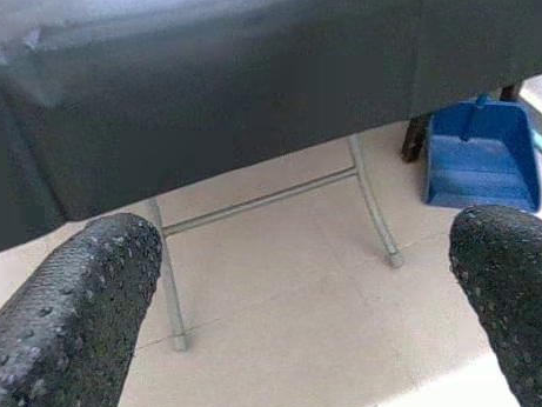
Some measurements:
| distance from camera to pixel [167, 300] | 89.8 cm |
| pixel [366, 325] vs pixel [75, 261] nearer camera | pixel [75, 261] |
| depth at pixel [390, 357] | 85.8 cm |
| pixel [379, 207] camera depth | 101.0 cm |
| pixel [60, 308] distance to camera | 6.4 cm |
